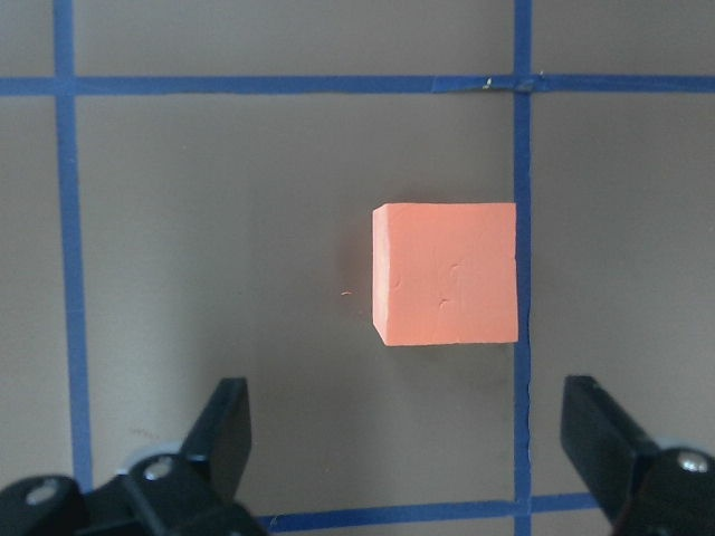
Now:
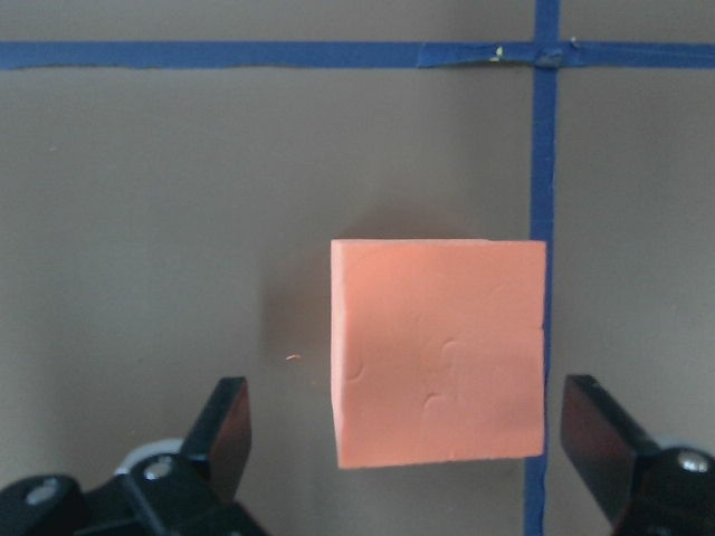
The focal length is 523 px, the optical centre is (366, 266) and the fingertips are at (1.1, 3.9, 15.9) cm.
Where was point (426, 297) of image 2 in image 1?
[439, 238]
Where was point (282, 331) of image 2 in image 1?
[338, 275]
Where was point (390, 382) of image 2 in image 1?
[418, 290]
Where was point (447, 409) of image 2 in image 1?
[454, 309]
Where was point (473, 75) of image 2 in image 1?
[471, 98]
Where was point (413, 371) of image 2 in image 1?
[432, 284]
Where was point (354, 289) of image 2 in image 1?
[394, 232]
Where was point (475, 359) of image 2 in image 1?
[471, 277]
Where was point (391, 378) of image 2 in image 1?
[418, 288]
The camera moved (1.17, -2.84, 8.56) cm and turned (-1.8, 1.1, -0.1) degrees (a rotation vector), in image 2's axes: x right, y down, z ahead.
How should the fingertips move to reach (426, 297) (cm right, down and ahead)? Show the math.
Match in image 1: (439, 238)
Lens distortion: small
Corrected for the turn = (439, 238) rotated by (1.8, -1.1, 0.1) degrees = (429, 222)
Disparity in y = 222 - 297 = -75 px
Pixels from centre = 222 - 266 = -44 px
Depth = (focal length × move down - pixels from centre × move ahead) / disparity = (523 × (-2.84) - (-44) × 8.56) / (-75) = (-1485.32 - (-376.64)) / (-75) = -1108.68 / (-75) = 14.8 cm
Right of the camera = (x - centre x) × depth / focal length = (426 - 366) × 14.8 / 523 = 1.7 cm
Down from the camera = (y - centre y) × depth / focal length = (297 - 266) × 14.8 / 523 = 0.9 cm
Offset = (right, down, depth) - fingertips = (1.7, 0.9, 14.8) - (1.1, 3.9, 15.9) = (0.6, -3.0, -1.1) cm
Between the fingers? no
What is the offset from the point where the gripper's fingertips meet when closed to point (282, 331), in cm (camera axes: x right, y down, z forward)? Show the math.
Match in image 1: (338, 275)
Lens distortion: small
Corrected for the turn = (338, 275) rotated by (1.8, -1.1, 0.1) degrees = (328, 259)
Disparity in y = 259 - 331 = -72 px
Pixels from centre = 259 - 266 = -7 px
Depth = (focal length × move down - pixels from centre × move ahead) / disparity = (523 × (-2.84) - (-7) × 8.56) / (-72) = (-1485.32 - (-59.92)) / (-72) = -1425.4 / (-72) = 19.8 cm
Right of the camera = (x - centre x) × depth / focal length = (282 - 366) × 19.8 / 523 = -3.2 cm
Down from the camera = (y - centre y) × depth / focal length = (331 - 266) × 19.8 / 523 = 2.5 cm
Offset = (right, down, depth) - fingertips = (-3.2, 2.5, 19.8) - (1.1, 3.9, 15.9) = (-4.3, -1.4, 3.9) cm
Between the fingers? no
